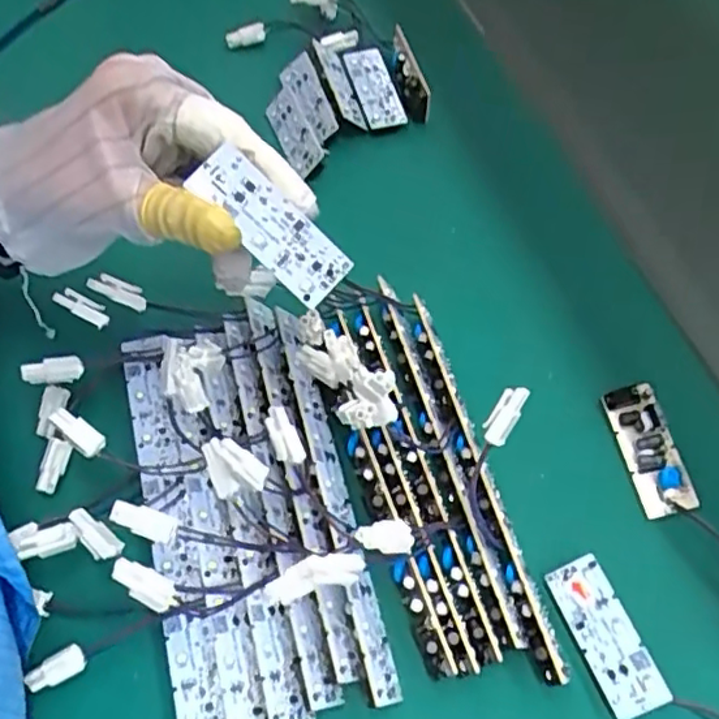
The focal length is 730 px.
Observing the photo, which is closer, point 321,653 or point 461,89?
point 321,653

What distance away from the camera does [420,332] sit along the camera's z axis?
15.09 inches

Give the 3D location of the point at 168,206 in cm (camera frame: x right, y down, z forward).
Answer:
(-6.9, -5.5, 26.2)

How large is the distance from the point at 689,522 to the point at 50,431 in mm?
315

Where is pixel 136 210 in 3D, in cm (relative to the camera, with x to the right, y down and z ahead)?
(-8.3, -5.5, 27.0)

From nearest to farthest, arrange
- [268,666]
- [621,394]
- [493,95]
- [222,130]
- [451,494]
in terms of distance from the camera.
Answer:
1. [222,130]
2. [268,666]
3. [451,494]
4. [621,394]
5. [493,95]

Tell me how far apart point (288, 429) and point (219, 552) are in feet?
0.23

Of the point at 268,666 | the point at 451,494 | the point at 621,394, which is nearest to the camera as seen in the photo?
the point at 268,666

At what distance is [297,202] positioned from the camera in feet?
0.89

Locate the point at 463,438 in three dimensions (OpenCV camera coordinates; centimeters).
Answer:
(5.0, 3.8, 35.5)

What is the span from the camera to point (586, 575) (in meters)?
0.33

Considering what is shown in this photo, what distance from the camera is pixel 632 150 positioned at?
16.26 inches

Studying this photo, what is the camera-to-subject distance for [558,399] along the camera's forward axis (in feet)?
1.35

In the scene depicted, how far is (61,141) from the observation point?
281 millimetres

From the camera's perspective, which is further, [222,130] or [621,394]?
[621,394]

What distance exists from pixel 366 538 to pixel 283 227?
117mm

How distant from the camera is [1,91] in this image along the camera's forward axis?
55.1 cm

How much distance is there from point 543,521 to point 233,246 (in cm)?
22.4

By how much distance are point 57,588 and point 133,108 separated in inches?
8.42

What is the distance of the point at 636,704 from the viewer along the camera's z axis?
30.6 centimetres

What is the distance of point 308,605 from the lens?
1.056ft

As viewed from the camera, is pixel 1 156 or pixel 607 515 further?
pixel 607 515

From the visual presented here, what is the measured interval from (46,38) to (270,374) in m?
0.34
